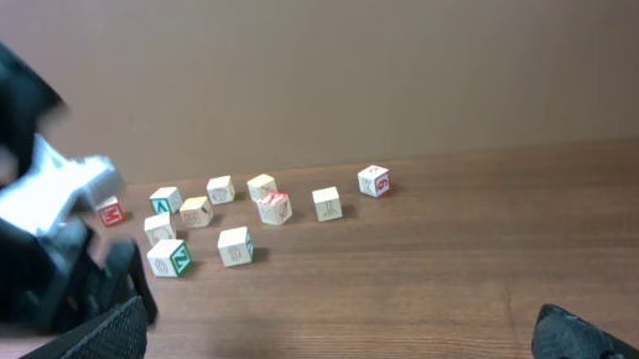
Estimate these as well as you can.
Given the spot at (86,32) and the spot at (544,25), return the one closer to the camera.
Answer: spot at (544,25)
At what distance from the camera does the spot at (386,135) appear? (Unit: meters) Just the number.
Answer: 0.611
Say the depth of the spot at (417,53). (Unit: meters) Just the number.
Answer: 0.549
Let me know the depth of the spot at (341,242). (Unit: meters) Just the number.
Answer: 0.447
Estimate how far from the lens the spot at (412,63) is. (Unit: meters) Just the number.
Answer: 0.556
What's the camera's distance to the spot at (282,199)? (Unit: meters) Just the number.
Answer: 0.504
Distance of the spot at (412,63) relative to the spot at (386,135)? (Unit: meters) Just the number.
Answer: 0.113
